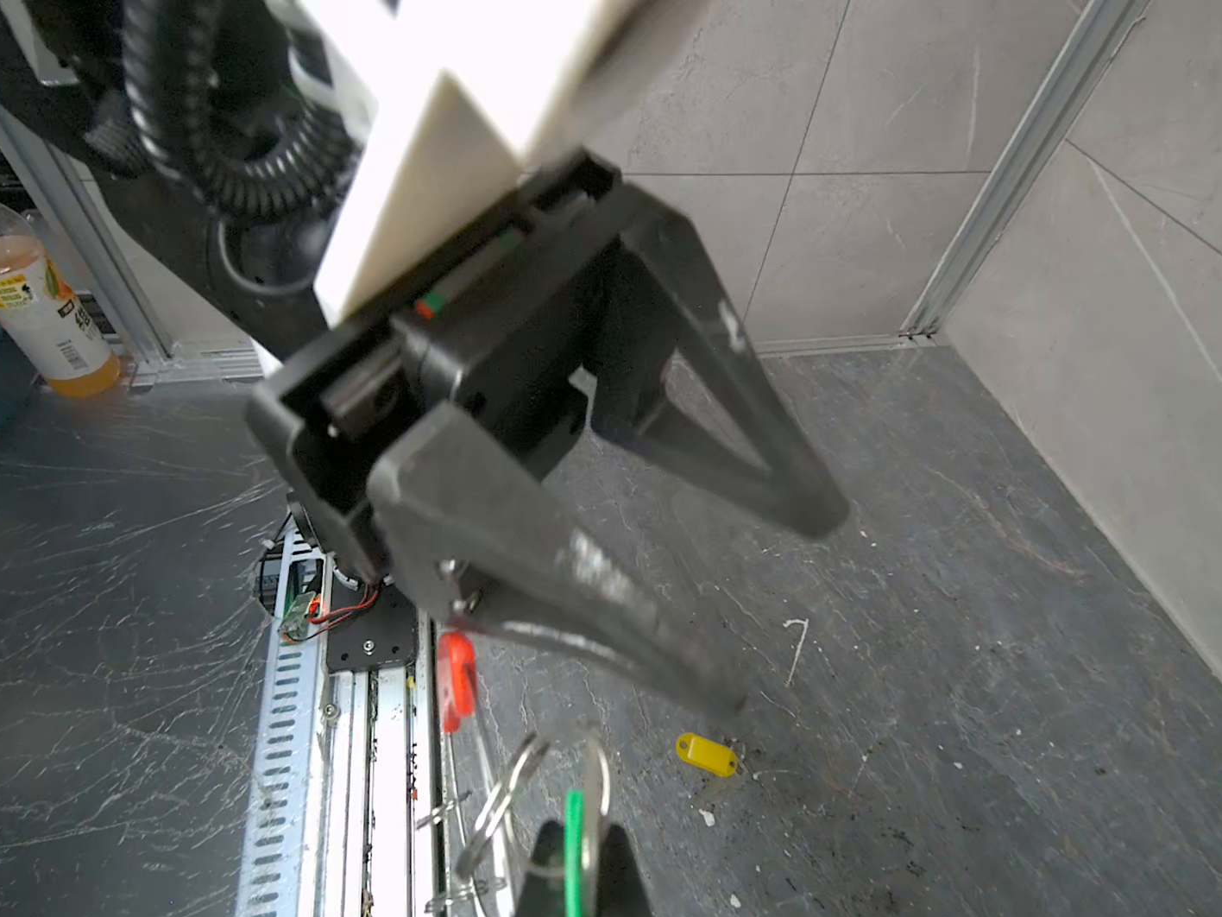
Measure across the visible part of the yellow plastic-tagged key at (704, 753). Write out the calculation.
True size ≈ 5.1 cm
Edge pixels: (676, 742), (738, 768)
Apparent size = √((738 − 676)² + (768 − 742)²) = 67 px
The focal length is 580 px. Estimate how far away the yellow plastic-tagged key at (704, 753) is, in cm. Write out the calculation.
Depth = focal length × true size ÷ apparent size = 580 × 5.1 ÷ 67 = 44.1 cm
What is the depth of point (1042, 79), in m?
0.650
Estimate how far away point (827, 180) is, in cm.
69.0
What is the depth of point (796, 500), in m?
0.138
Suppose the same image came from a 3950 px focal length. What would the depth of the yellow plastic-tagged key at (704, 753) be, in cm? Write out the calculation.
Depth = focal length × true size ÷ apparent size = 3950 × 5.1 ÷ 67 = 300.7 cm
